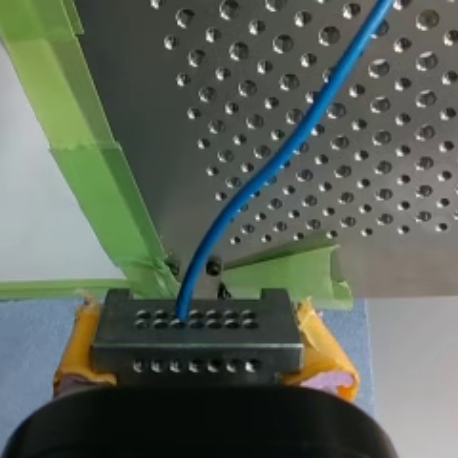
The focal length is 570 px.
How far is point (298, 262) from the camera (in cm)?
37.1
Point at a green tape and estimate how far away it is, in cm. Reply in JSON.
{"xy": [300, 271], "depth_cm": 37.3}
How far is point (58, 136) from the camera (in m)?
0.33
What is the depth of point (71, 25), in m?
0.27
